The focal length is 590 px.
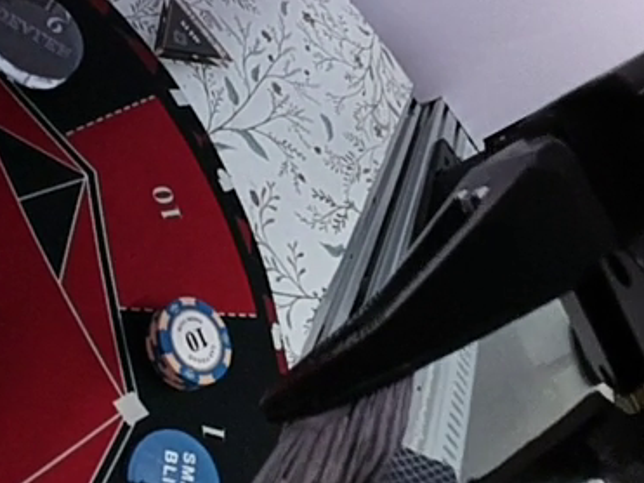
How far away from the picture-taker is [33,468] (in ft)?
0.62

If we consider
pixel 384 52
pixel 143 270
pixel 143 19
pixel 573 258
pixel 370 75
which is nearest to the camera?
pixel 573 258

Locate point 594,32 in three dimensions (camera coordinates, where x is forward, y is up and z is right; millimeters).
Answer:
(650, 255, 340)

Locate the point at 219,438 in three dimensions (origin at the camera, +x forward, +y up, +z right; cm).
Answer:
(26.5, -9.3, -4.7)

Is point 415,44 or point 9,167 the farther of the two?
point 415,44

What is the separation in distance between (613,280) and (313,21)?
1.642 ft

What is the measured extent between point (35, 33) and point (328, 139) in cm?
26.1

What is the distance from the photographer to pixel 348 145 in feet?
1.62

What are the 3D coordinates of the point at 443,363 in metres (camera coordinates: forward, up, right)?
(0.461, -0.098, 0.097)

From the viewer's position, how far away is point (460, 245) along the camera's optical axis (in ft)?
0.31

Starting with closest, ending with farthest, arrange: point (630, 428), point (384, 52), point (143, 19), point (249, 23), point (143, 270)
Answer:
point (630, 428), point (143, 270), point (143, 19), point (249, 23), point (384, 52)

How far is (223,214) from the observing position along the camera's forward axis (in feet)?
1.09

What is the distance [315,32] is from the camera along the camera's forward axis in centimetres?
54.1

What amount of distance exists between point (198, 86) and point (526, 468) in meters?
0.31

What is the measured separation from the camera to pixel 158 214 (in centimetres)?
29.3

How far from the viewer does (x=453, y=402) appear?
452 mm

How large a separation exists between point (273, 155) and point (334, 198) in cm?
6.3

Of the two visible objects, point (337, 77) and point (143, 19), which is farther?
point (337, 77)

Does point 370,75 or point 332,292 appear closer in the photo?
point 332,292

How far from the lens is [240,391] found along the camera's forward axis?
11.34 inches

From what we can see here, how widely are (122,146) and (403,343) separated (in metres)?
0.23

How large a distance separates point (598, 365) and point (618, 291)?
50 millimetres

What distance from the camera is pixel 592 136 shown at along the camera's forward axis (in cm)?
10.4
